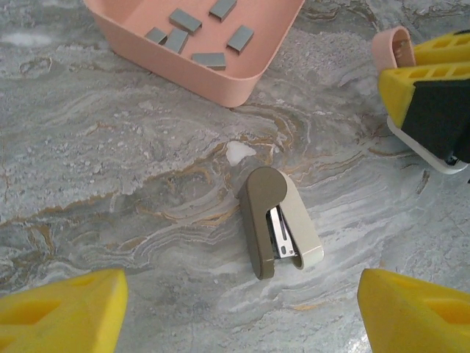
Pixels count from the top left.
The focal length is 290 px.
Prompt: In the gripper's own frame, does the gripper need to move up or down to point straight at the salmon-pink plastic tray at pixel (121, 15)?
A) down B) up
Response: B

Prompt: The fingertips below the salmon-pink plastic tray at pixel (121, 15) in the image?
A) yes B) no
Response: A

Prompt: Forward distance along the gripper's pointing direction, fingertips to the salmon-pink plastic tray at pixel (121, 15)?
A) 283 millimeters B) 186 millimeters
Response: B

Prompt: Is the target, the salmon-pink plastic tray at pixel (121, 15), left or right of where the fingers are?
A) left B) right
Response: A

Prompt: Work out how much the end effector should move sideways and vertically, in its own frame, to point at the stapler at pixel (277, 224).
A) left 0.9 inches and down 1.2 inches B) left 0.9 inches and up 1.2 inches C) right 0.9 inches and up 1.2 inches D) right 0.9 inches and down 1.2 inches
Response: D

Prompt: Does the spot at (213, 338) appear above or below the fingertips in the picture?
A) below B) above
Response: A

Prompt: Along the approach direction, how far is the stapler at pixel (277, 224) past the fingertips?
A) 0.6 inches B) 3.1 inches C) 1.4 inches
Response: B

